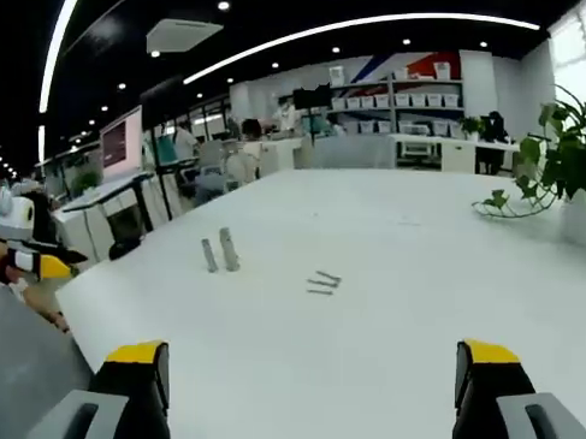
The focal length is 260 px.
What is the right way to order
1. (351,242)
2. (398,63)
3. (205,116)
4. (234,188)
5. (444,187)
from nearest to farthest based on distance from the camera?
(351,242)
(444,187)
(234,188)
(398,63)
(205,116)

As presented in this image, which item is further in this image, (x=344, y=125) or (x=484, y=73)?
(x=344, y=125)

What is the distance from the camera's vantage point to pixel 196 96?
5.877 m

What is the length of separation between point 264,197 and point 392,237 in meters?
0.510

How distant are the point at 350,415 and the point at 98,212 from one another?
134.8cm

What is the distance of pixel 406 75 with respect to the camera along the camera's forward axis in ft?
13.530

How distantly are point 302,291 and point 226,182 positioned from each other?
213.2 centimetres

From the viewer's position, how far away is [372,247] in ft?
1.491

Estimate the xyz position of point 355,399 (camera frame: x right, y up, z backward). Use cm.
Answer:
(5.6, -16.5, -18.6)

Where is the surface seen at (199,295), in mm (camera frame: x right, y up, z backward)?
(-154, -121, -383)

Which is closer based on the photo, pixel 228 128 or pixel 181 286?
pixel 181 286

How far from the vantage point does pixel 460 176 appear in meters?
0.878

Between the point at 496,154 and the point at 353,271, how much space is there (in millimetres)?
3713

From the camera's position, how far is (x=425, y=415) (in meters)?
0.151

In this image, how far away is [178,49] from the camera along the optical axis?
2.920 meters

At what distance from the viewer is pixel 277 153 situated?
358.0cm

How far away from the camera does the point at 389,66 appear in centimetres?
441.9
